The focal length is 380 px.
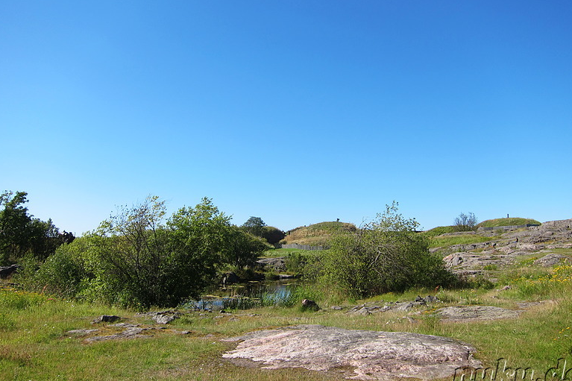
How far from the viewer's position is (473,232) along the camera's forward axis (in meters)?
58.9

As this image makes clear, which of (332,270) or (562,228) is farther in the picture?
(562,228)

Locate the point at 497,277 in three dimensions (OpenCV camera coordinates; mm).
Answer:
(12540, 5198, 22243)

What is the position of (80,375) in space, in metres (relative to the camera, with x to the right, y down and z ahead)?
(-3.94, 3.56, 7.26)

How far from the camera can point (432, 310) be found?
13979 millimetres

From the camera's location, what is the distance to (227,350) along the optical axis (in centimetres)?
904

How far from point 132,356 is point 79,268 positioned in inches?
694

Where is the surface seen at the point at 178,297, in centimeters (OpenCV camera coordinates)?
(-575, 576, 2021)

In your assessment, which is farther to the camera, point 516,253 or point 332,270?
point 516,253

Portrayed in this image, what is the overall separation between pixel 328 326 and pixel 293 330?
4.18 ft

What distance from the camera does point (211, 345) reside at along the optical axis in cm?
952

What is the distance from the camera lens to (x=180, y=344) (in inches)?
385

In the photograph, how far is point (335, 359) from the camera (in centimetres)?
761

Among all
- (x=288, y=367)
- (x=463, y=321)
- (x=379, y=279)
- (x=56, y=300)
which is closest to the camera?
(x=288, y=367)

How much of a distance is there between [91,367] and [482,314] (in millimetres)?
11768

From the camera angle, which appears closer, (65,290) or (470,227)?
(65,290)

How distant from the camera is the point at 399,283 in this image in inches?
878

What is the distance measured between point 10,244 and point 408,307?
48.7m

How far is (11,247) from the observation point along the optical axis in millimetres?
46711

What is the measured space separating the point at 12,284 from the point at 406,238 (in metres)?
29.1

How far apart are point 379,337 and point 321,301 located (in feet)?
44.0

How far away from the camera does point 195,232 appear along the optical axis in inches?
803

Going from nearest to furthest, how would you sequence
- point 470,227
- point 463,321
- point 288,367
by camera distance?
point 288,367, point 463,321, point 470,227
